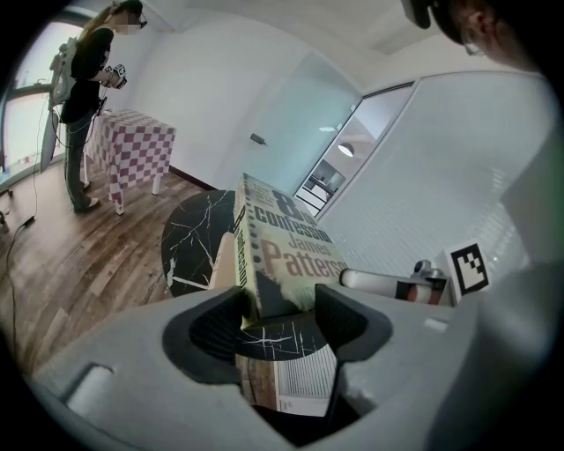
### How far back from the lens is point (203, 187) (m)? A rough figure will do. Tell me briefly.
I'd say 1.6 meters.

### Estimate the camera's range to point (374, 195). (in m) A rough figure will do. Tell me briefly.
0.4 meters from the camera.

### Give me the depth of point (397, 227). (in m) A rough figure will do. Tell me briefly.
About 0.4 meters from the camera.

